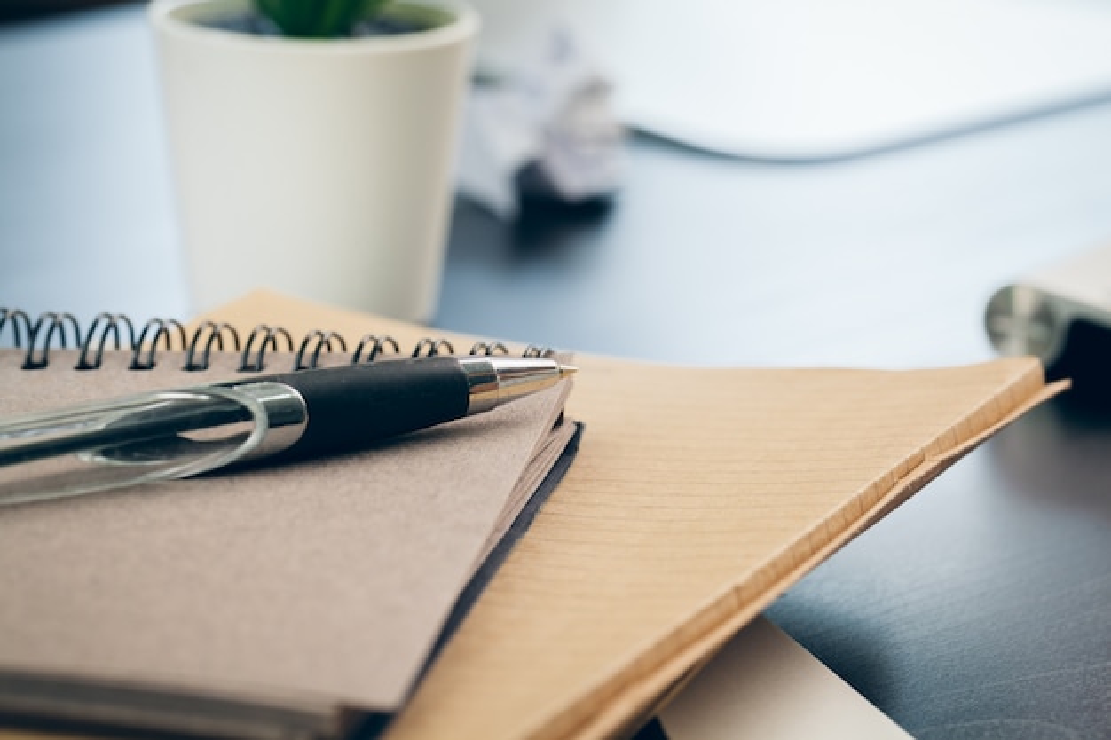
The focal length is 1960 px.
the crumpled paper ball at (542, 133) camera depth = 65.4cm
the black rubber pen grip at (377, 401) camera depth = 34.0cm
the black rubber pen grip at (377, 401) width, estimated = 1.3cm
